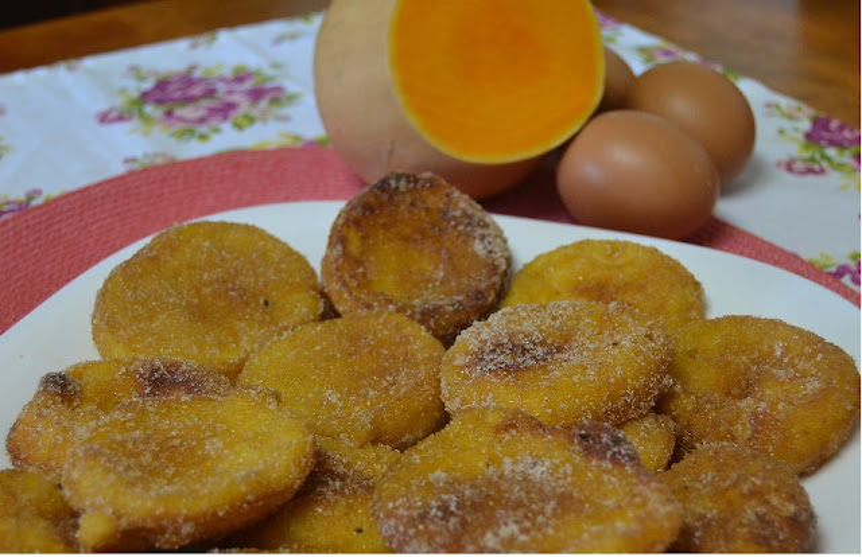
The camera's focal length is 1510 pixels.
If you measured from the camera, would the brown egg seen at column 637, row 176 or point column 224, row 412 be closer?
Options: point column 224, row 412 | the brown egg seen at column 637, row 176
point column 224, row 412
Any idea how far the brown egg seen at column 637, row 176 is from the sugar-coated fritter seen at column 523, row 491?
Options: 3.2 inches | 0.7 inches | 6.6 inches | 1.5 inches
6.6 inches
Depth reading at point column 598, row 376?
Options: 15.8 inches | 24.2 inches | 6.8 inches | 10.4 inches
15.8 inches
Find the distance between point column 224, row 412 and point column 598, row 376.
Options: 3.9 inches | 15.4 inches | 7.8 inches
3.9 inches
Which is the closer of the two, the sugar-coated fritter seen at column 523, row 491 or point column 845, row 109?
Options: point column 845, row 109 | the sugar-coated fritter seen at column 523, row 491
the sugar-coated fritter seen at column 523, row 491
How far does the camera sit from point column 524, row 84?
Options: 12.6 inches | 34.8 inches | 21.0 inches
21.0 inches
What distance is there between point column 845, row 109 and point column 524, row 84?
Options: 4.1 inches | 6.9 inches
6.9 inches
